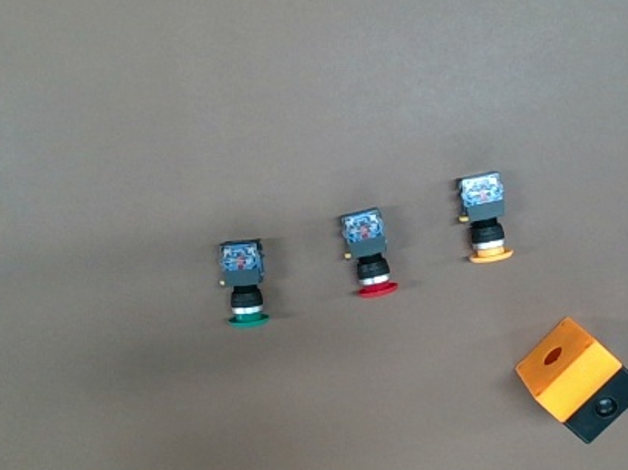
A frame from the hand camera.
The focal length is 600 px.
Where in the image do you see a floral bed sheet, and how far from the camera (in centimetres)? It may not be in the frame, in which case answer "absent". absent
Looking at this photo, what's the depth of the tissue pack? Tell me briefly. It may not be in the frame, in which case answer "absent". absent
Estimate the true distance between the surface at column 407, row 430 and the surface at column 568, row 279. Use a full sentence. Between the surface at column 407, row 430 and the surface at column 568, row 279, the distance is 22 cm.
